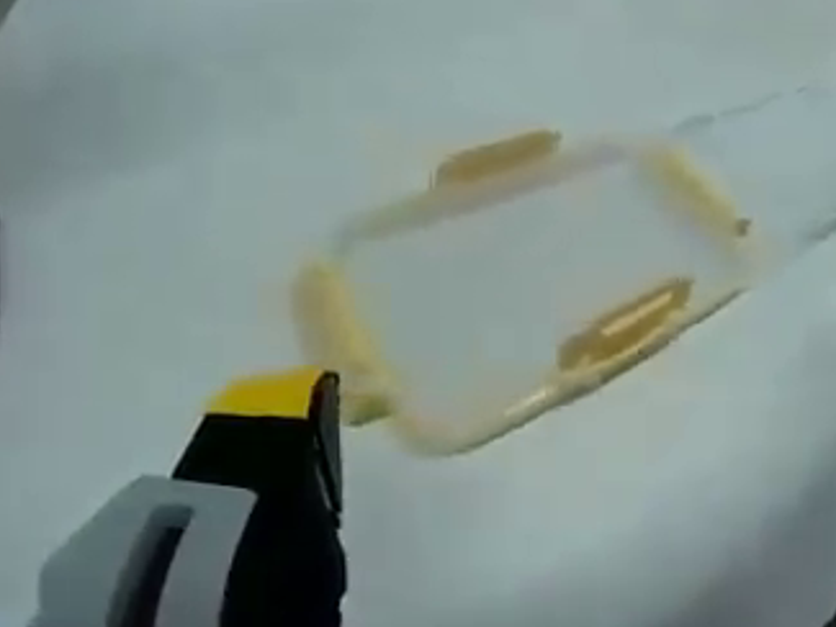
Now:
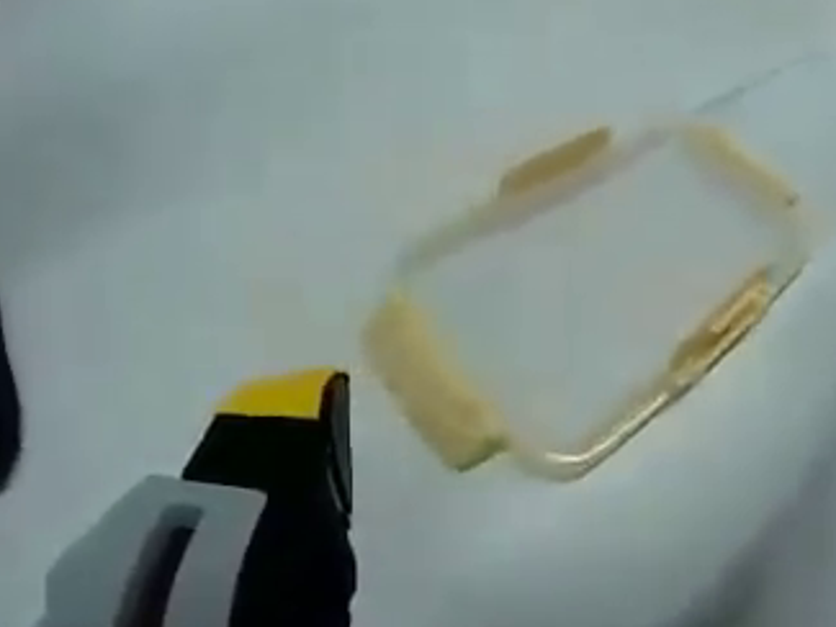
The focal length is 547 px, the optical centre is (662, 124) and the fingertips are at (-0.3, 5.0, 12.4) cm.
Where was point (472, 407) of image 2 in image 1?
[368, 370]
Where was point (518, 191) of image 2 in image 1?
[455, 182]
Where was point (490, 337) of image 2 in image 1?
[402, 312]
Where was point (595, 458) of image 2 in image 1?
[477, 439]
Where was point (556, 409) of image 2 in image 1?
[448, 387]
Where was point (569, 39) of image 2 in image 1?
[556, 52]
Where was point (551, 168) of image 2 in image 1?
[490, 163]
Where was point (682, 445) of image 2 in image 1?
[565, 443]
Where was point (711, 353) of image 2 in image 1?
[612, 357]
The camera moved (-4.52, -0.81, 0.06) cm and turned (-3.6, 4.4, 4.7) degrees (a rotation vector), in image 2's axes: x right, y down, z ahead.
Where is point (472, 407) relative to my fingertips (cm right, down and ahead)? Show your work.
Same point in image 1: (368, 370)
Lens distortion: too large to triangulate
Depth by eye ≈ 15.7 cm
Right of the camera ≈ -6.4 cm
Down from the camera ≈ 9.5 cm
From the fingertips = (right, down, depth) - fingertips = (-6.4, 9.5, 15.7) - (-0.3, 5.0, 12.4) = (-6.1, 4.5, 3.3) cm
Between the fingers? no
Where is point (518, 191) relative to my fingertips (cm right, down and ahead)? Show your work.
Same point in image 1: (455, 182)
Lens distortion: small
Without the rotation = (455, 182) rotated by (3.6, -4.4, -4.7) degrees = (411, 168)
Parallax in x = 411 - 518 = -107 px
Pixels from centre = 411 - 662 = -251 px
Depth = (focal length · move right - pixels from centre · move ahead) / parallax = (547 · (-4.52) - (-251) · 0.06) / (-107) = (-2472.44 - (-15.06)) / (-107) = -2457.38 / (-107) = 23.0 cm
Right of the camera ≈ -6.2 cm
Down from the camera ≈ 2.9 cm
From the fingertips = (right, down, depth) - fingertips = (-6.2, 2.9, 23.0) - (-0.3, 5.0, 12.4) = (-5.9, -2.1, 10.6) cm
Between the fingers? no
